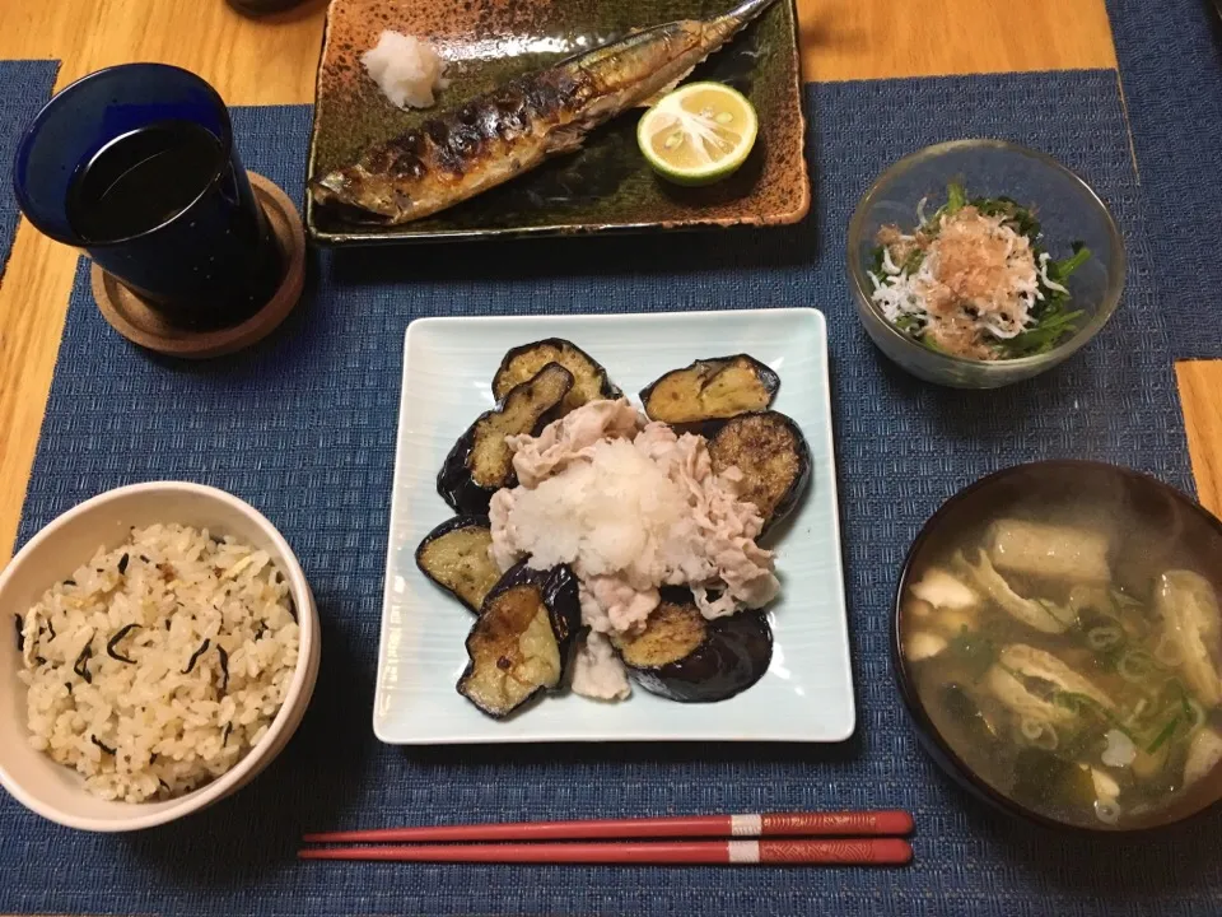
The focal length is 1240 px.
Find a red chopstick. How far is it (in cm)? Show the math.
Pixel: (644, 853)
Endpoints: (298, 853), (909, 853)
Apparent size = 909 - 298 = 611 px
Actual size ≈ 21.2 cm
Distance from the camera = focal length · actual size / apparent size = 1240 · 21.2 / 611 = 43.0 cm
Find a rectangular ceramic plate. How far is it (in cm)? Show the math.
Pixel: (633, 366)
Endpoints: (392, 511), (839, 564)
Apparent size = √((839 - 392)² + (564 - 511)²) = 450 px
Actual size ≈ 16.6 cm
Distance from the camera = focal length · actual size / apparent size = 1240 · 16.6 / 450 = 45.7 cm
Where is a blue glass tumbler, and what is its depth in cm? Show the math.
Pixel: (150, 191)
Endpoints: (59, 94), (260, 306)
Apparent size = √((260 - 59)² + (306 - 94)²) = 292 px
Actual size ≈ 11.3 cm
Distance from the camera = focal length · actual size / apparent size = 1240 · 11.3 / 292 = 48.0 cm
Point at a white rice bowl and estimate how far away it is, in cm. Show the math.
Pixel: (158, 662)
Endpoints: (49, 754), (275, 566)
Apparent size = √((275 - 49)² + (754 - 566)²) = 294 px
Actual size ≈ 9.9 cm
Distance from the camera = focal length · actual size / apparent size = 1240 · 9.9 / 294 = 41.8 cm
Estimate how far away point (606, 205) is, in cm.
53.8
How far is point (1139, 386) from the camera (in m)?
0.495
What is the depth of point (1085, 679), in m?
0.417
